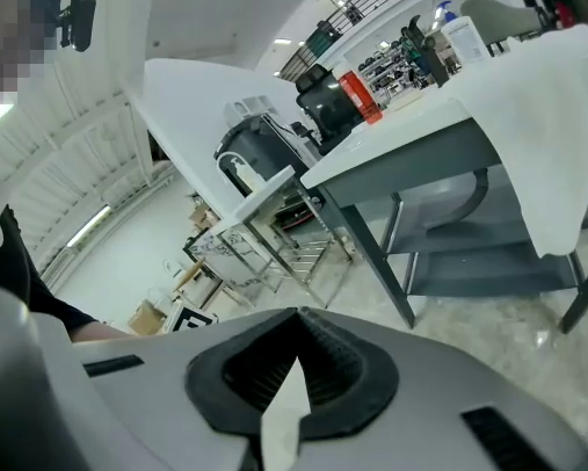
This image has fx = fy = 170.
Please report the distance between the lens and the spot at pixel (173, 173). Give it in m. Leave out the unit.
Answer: 3.86
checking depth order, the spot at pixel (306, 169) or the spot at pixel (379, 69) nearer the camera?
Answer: spot at pixel (306, 169)
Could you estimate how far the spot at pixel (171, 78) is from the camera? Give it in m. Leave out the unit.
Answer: 1.87
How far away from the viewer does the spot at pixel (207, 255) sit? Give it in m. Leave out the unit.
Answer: 1.58
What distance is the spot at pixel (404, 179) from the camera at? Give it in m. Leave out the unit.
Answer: 0.26
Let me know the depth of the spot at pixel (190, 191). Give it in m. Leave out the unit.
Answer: 4.35
